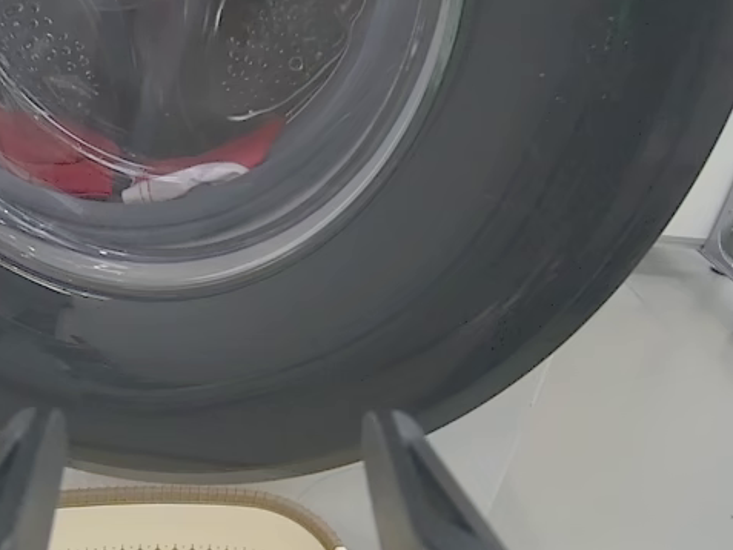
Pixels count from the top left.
the spot at pixel 690,495 distance from lens (inches):
32
depth at the spot at pixel 635,337 (inches):
43
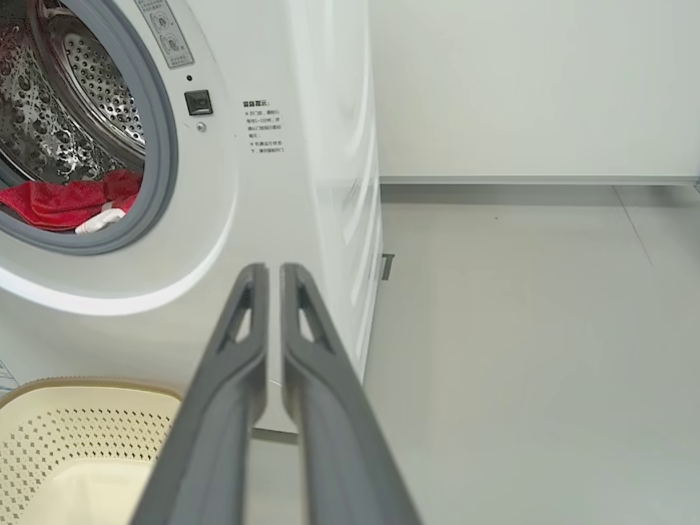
the white panel located at 565,24 distance from lens (inches):
34
depth at the spot at pixel 336,138 (inches):
19
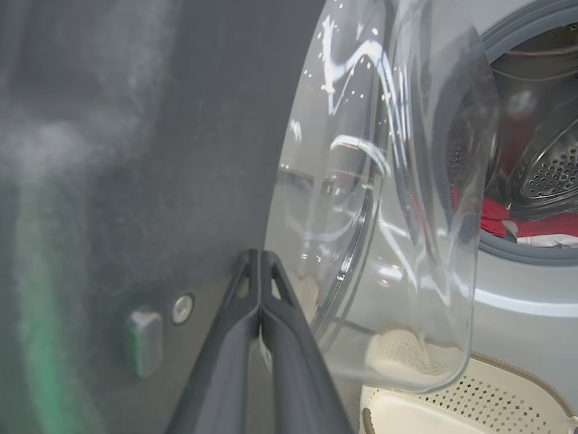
the clothes located at 539,226 distance from lens (inches):
17
depth at the spot at pixel 514,129 (inches):
17
